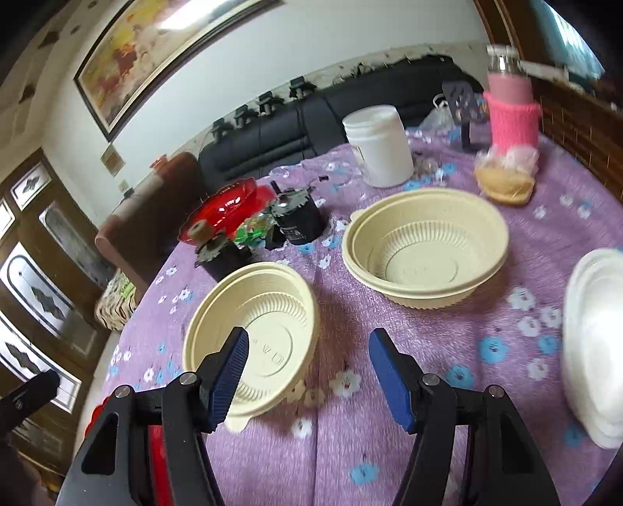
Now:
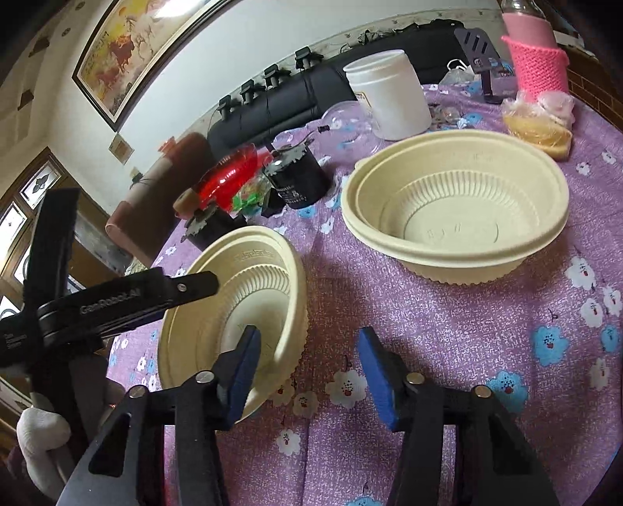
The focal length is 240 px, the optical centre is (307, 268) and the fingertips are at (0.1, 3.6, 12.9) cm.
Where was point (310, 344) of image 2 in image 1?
[316, 353]
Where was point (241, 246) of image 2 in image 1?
[259, 277]
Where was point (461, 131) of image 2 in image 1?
[435, 189]
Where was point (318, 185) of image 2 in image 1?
[316, 226]
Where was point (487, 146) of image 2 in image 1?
[454, 202]
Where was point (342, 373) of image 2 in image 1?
[341, 372]
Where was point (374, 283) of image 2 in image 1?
[363, 308]
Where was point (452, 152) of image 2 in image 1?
[427, 207]
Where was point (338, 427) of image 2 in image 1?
[340, 412]
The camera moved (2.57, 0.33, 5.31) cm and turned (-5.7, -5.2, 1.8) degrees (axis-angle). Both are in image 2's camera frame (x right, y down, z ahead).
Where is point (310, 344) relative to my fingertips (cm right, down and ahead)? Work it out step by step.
In image 1: (316, 353)
Lens distortion: small
With the camera's turn undone = (316, 353) rotated by (5.7, 5.2, -1.8) degrees = (340, 327)
Shift in x = 340 - 310 = 30 px
Pixels from centre = 340 - 307 = 33 px
Depth = (focal length × move right - pixels from centre × move ahead) / shift = (240 × 2.57 - 33 × 5.31) / 30 = (616.8 - 175.23) / 30 = 441.57 / 30 = 14.7 cm
Right of the camera = (x - centre x) × depth / focal length = (310 - 307) × 14.7 / 240 = 0.2 cm
Down from the camera = (y - centre y) × depth / focal length = (344 - 268) × 14.7 / 240 = 4.7 cm
Offset = (right, down, depth) - fingertips = (0.2, 4.7, 14.7) - (0.1, 3.6, 12.9) = (0.1, 1.1, 1.8) cm
Between the fingers? maybe
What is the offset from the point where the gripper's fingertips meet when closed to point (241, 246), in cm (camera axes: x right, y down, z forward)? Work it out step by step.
In image 1: (259, 277)
Lens distortion: small
With the camera's turn undone = (259, 277) rotated by (5.7, 5.2, -1.8) degrees = (281, 254)
Shift in x = 281 - 241 = 40 px
Pixels from centre = 281 - 307 = -26 px
Depth = (focal length × move right - pixels from centre × move ahead) / shift = (240 × 2.57 - (-26) × 5.31) / 40 = (616.8 - (-138.06)) / 40 = 754.86 / 40 = 18.9 cm
Right of the camera ≈ -5.4 cm
Down from the camera ≈ -1.8 cm
Offset = (right, down, depth) - fingertips = (-5.4, -1.8, 18.9) - (0.1, 3.6, 12.9) = (-5.5, -5.4, 6.0) cm
Between the fingers? no
